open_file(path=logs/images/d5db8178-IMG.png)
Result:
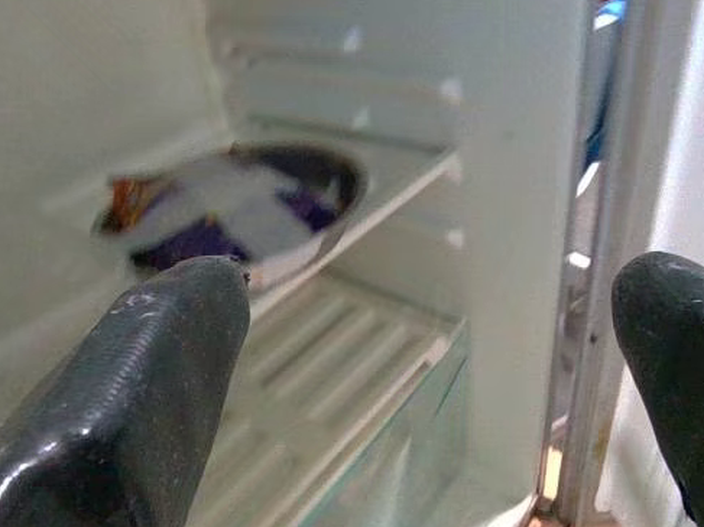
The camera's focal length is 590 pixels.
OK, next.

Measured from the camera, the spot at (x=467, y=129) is 0.444 metres away.
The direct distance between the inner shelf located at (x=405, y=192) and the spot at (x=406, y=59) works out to 0.107 metres.
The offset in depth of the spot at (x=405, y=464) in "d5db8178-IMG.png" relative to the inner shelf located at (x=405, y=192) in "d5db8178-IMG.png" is 0.155 metres.
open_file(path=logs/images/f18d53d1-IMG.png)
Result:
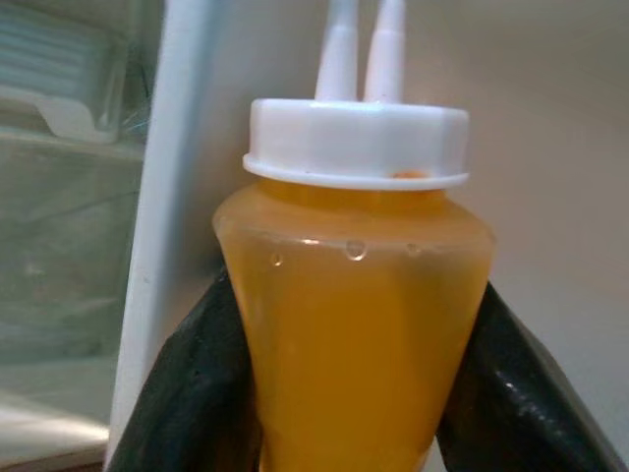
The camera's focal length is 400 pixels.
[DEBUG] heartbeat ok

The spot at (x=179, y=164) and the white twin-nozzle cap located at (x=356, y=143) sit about 0.032 metres from each other.
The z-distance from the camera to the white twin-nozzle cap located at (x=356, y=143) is 0.057 metres.
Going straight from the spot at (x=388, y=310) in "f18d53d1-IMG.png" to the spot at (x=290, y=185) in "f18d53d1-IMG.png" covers 0.024 metres.
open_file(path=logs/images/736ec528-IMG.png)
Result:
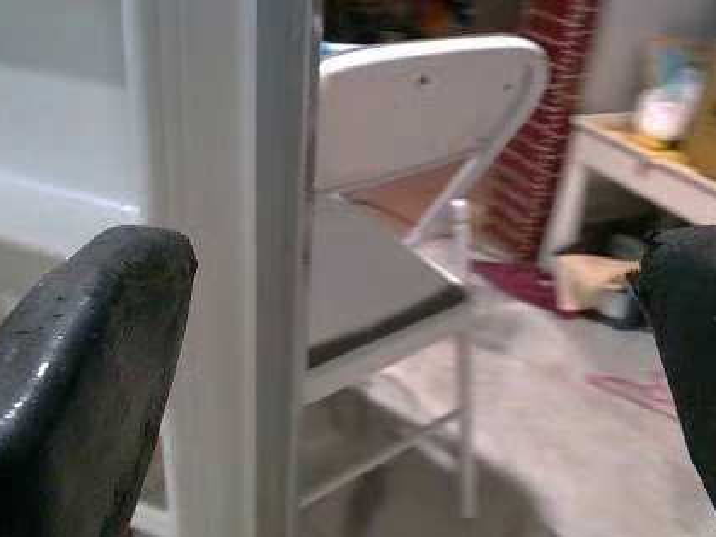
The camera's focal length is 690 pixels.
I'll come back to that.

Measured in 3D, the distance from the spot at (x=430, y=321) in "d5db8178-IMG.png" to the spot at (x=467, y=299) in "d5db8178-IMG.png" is 0.041 metres.
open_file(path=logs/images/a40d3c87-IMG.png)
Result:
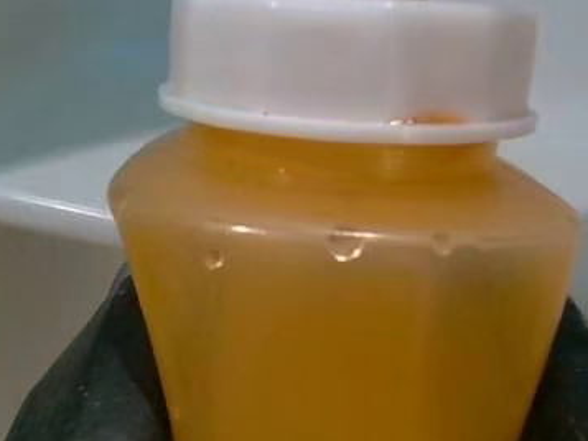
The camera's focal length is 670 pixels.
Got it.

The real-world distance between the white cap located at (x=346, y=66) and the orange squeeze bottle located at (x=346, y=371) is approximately 0.027 metres.
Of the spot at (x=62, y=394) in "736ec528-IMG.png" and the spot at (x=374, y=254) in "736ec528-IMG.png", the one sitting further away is the spot at (x=374, y=254) in "736ec528-IMG.png".
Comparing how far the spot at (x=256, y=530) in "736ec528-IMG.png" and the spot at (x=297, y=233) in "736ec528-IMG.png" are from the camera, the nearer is the spot at (x=297, y=233) in "736ec528-IMG.png".
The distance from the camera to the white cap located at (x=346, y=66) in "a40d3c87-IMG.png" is 0.058 metres.
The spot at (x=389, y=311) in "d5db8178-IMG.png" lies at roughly 0.572 metres from the camera.
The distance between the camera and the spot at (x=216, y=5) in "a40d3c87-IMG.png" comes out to 0.061 metres.
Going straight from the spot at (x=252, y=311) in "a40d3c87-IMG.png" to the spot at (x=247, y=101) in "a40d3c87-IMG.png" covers 0.019 metres.
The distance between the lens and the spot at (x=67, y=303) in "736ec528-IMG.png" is 0.071 metres.
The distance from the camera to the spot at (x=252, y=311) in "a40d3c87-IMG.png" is 0.057 metres.
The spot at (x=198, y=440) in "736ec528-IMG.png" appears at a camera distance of 0.493 metres.
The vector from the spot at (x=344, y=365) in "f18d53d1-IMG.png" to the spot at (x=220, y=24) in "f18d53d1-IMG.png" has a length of 0.057 metres.
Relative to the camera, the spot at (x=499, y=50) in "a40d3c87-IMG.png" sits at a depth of 0.063 metres.
